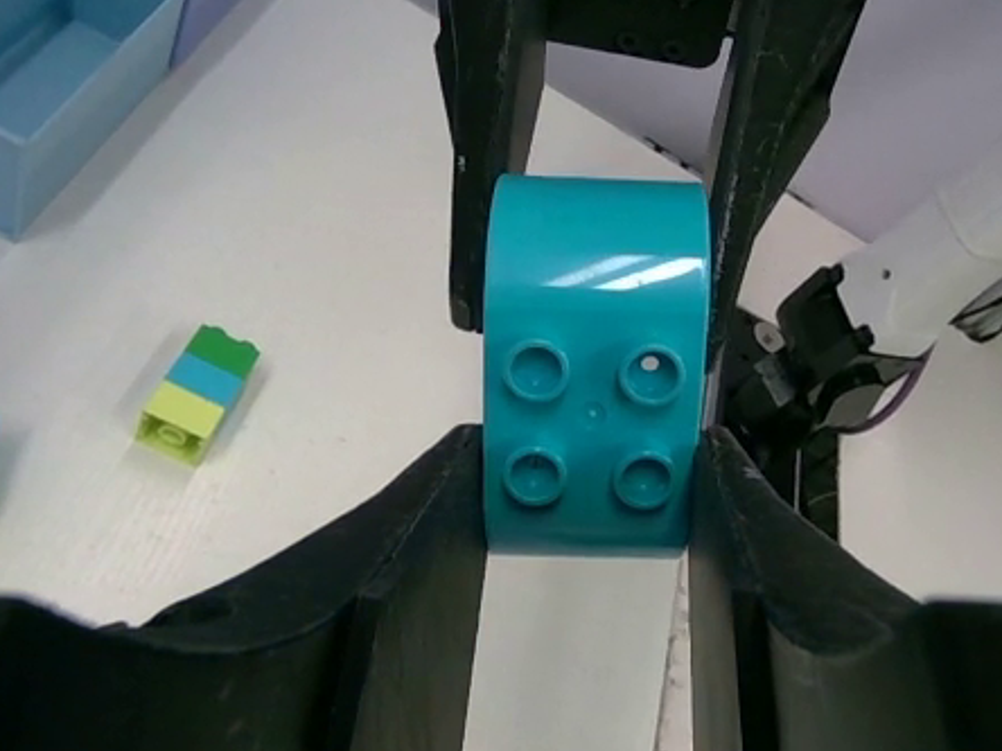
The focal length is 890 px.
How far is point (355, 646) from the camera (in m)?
0.072
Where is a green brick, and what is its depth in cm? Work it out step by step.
Location: (231, 355)
Opposite edges: (195, 335), (253, 364)
Apparent size = √((253 − 195)² + (364 − 335)²) = 65 px
Actual size ≈ 3.1 cm
Depth = focal length × actual size ÷ apparent size = 890 × 3.1 ÷ 65 = 42.4 cm
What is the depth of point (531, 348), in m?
0.122
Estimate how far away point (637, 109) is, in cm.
81.5
